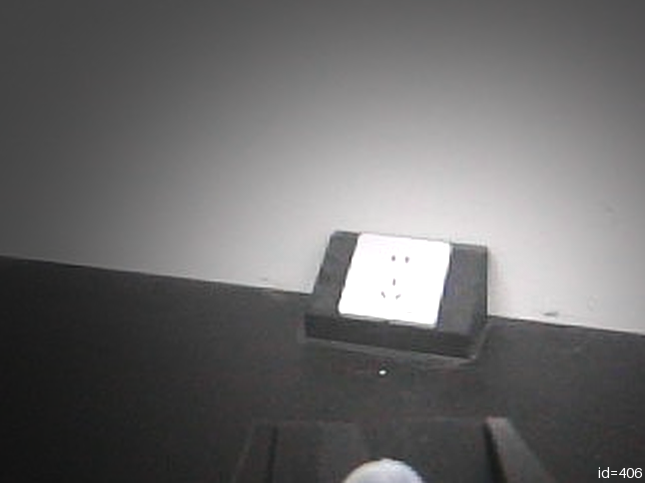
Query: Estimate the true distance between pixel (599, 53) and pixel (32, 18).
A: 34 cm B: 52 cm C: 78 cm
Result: B: 52 cm
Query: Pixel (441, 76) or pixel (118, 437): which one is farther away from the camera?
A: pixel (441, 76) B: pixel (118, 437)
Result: A: pixel (441, 76)
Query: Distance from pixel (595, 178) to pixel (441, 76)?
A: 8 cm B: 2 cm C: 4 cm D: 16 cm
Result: D: 16 cm
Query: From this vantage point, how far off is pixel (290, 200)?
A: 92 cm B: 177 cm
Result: A: 92 cm
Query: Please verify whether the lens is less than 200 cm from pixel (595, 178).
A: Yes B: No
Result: A: Yes
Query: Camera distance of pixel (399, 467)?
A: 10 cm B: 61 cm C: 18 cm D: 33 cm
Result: A: 10 cm
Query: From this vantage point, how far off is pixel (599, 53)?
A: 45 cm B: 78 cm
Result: B: 78 cm
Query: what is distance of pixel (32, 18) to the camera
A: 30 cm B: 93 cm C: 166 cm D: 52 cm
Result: B: 93 cm
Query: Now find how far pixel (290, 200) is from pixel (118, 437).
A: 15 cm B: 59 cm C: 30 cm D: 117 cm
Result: C: 30 cm
